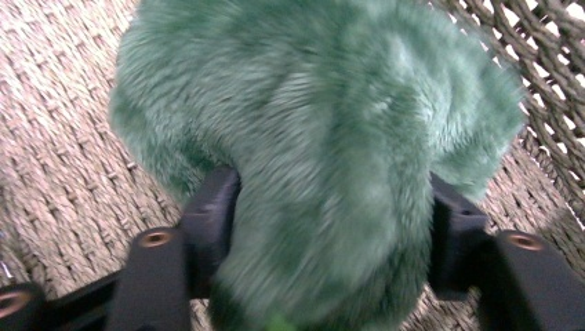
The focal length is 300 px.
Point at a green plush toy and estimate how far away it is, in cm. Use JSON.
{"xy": [324, 138], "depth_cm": 8.4}
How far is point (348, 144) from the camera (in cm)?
8.2
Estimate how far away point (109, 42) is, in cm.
16.6
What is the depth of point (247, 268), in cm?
7.8
